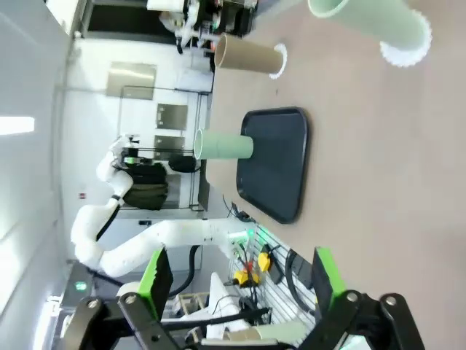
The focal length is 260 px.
(1) To touch the pale mint green tapered tumbler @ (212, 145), would the camera have to travel farther than the mint cup @ (387, 20) is from it? Return JSON.
Solution: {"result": "yes"}
(2) For an arm entering from the left edge of the camera's view, which of the pale mint green tapered tumbler or the mint cup @ (387, 20) is first in line? Return JSON.
Solution: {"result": "the pale mint green tapered tumbler"}
(3) Which way in the image should the pale mint green tapered tumbler be dragged so it ends up nearer the mint cup @ (387, 20), left or right? Return JSON.
Solution: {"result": "right"}
(4) A helper must lay a rope straight from the camera to one object. Which requires the shortest rope, the mint cup @ (387, 20) or the brown cup @ (235, 52)? Return JSON.
Solution: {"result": "the mint cup"}
